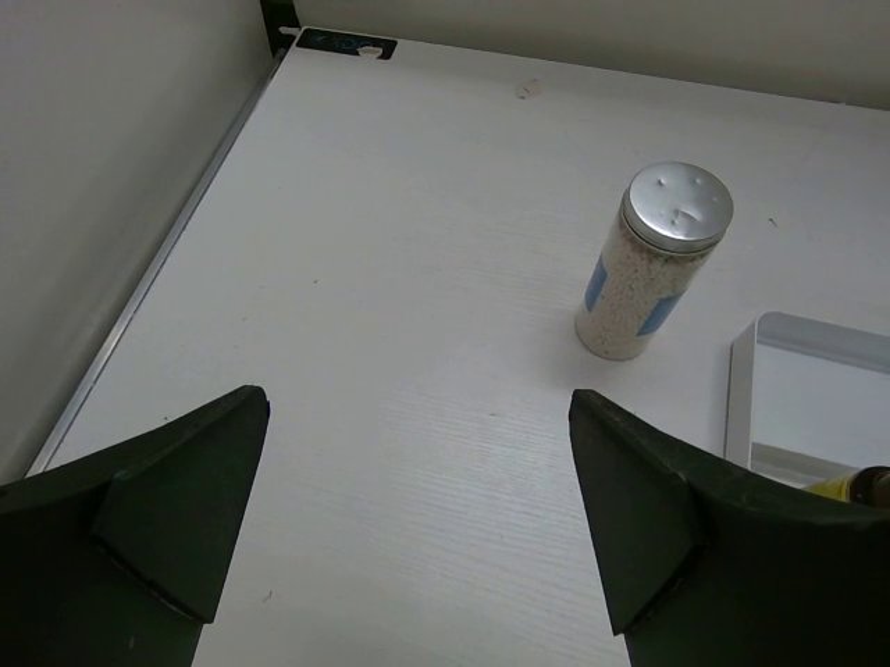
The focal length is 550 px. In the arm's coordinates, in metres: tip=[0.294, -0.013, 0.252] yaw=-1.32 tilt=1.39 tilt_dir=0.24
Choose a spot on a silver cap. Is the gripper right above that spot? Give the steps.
Silver cap: at (675, 204)
Where the gripper would land: (424, 541)
Offset right in the picture ≈ 0.138 m
Offset up in the picture ≈ 0.152 m
Picture right, in the arm's axes = (cos(yaw), sin(yaw)) = (cos(-1.32), sin(-1.32)) = (0.248, -0.969)
Picture up, in the arm's axes = (-sin(yaw), cos(yaw)) = (0.969, 0.248)
Move = offset right * picture right + offset up * picture up = 0.138 * (0.248, -0.969) + 0.152 * (0.969, 0.248) = (0.182, -0.096) m
Goal = tip + move = (0.294, -0.013) + (0.182, -0.096) = (0.476, -0.109) m
Distance to move = sqrt(0.182^2 + (-0.096)^2) = 0.206 m
Lined up (within 0.02 m)? 0.206 >= 0.02, so no
